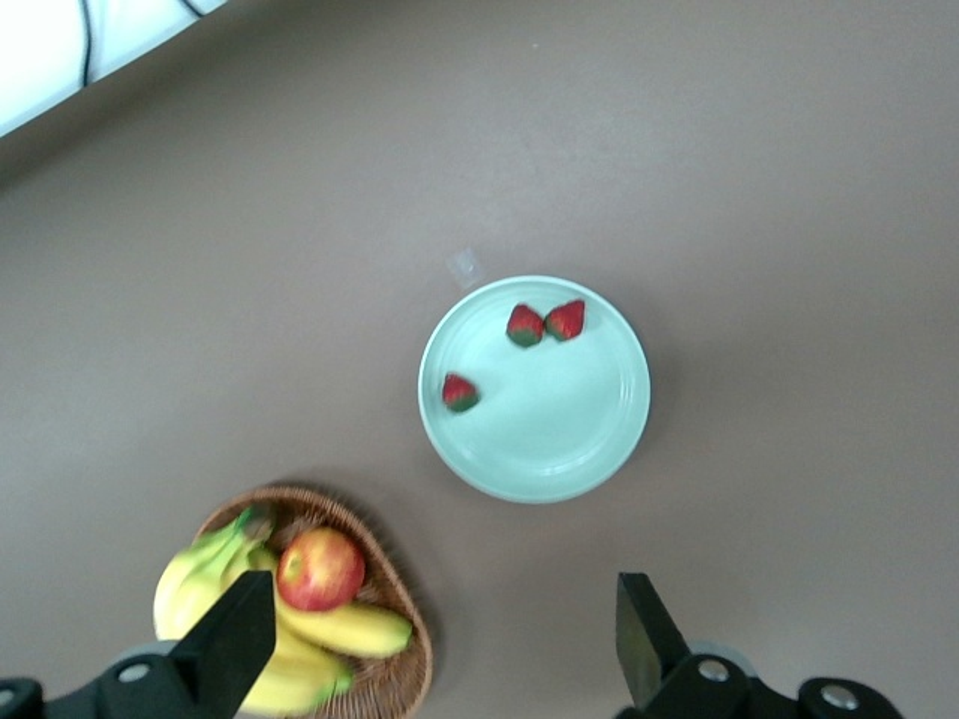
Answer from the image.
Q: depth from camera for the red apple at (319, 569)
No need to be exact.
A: In this image, the depth of the red apple at (319, 569) is roughly 51 cm.
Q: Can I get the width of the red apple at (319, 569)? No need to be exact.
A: A gripper closing on the red apple at (319, 569) needs an opening of about 8 cm.
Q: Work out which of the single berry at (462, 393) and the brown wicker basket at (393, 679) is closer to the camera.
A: Between the single berry at (462, 393) and the brown wicker basket at (393, 679), the lens is nearest to the single berry.
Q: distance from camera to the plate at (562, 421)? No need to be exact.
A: Along the camera's viewing axis, the plate at (562, 421) is 52 cm out.
